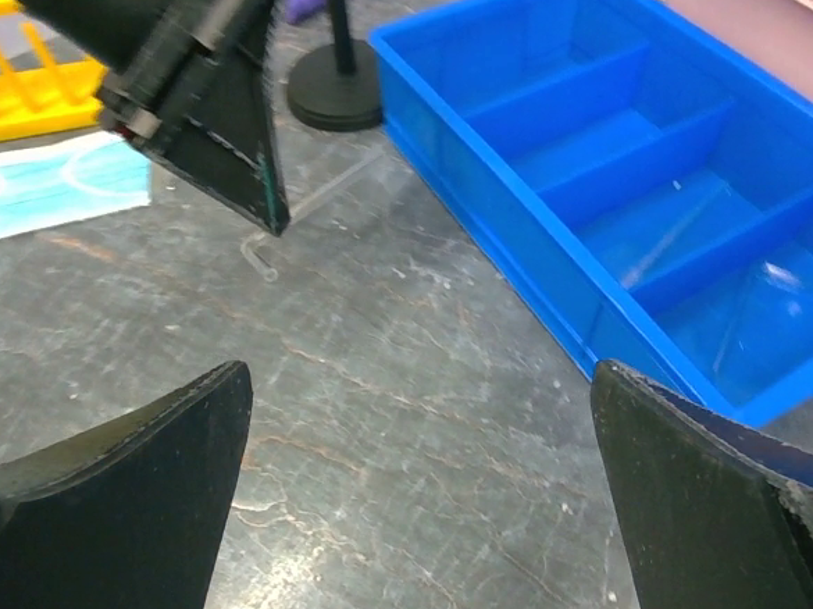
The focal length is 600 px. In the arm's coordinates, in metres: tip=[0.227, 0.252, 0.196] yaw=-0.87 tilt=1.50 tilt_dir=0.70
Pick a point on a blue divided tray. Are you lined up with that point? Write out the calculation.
Blue divided tray: pixel (521, 246)
Where the gripper would land if lowered straight down: (437, 552)
Gap right in the image ≈ 0.054 m
Gap up in the image ≈ 0.165 m
Image right, in the arm's axes = (cos(yaw), sin(yaw)) = (cos(-0.87), sin(-0.87)) = (0.645, -0.764)
Image up, in the arm's axes = (-sin(yaw), cos(yaw)) = (0.764, 0.645)
Move = gap right × image right + gap up × image up = 0.054 × (0.645, -0.764) + 0.165 × (0.764, 0.645) = (0.161, 0.065) m
Target = tip + move = (0.227, 0.252) + (0.161, 0.065) = (0.388, 0.317) m
Distance to move = √(0.161² + 0.065²) = 0.174 m
Lined up (within 0.02 m)? 0.174 ≥ 0.02, so no
